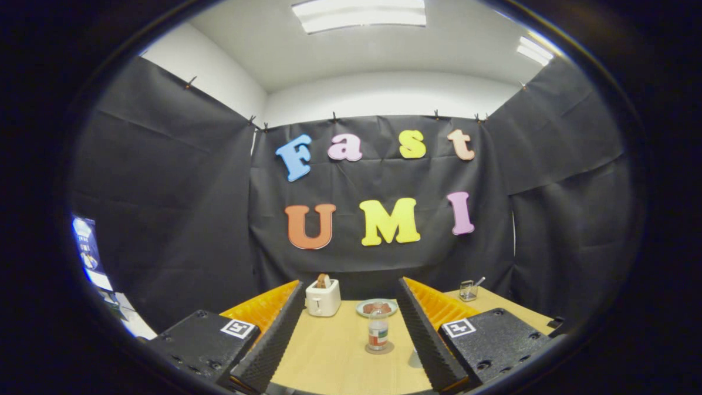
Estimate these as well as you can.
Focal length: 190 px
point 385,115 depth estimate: 141.4 centimeters
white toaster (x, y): 323,297
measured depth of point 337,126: 138.5 centimeters
